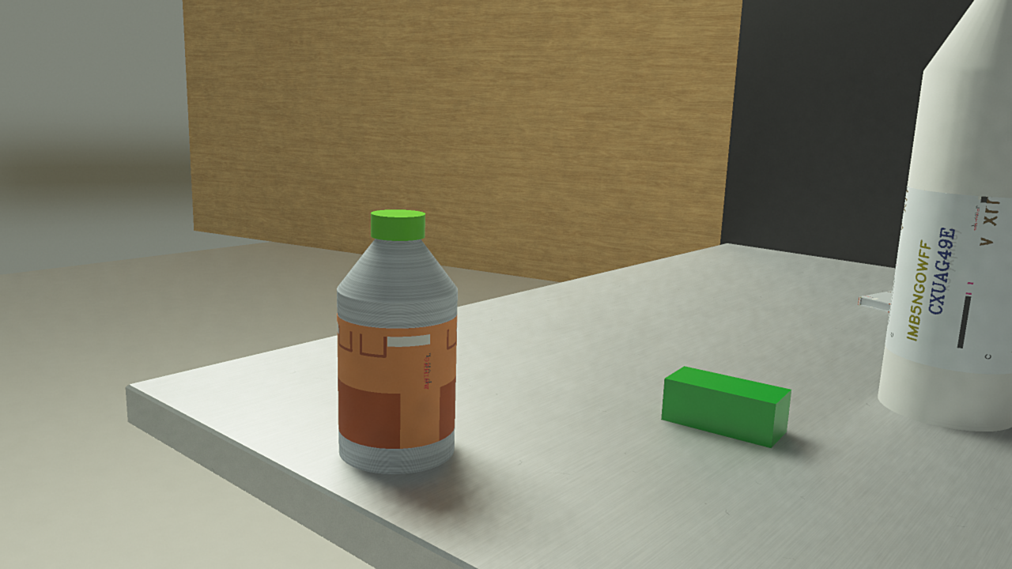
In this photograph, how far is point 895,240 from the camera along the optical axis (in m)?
1.103

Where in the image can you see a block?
(726, 405)

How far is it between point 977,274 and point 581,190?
3980mm

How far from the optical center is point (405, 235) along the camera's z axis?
44.6 cm

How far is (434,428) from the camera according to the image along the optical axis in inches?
18.11

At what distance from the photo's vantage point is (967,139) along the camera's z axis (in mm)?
517

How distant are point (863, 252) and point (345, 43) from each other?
4377 millimetres

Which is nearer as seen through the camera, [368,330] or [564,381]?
[368,330]

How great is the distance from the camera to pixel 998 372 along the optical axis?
1.764 ft

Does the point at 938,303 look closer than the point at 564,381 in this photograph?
Yes

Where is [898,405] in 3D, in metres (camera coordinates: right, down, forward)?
(0.273, 0.084, 0.573)

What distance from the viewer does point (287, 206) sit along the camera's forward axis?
5.451 meters

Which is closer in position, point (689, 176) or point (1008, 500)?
point (1008, 500)

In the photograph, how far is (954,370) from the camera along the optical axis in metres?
0.542

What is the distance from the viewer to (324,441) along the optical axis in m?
0.495

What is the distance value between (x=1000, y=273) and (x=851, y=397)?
0.443 feet

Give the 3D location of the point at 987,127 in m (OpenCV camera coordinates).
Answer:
(0.298, -0.097, 0.509)

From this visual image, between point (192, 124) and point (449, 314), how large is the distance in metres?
5.787
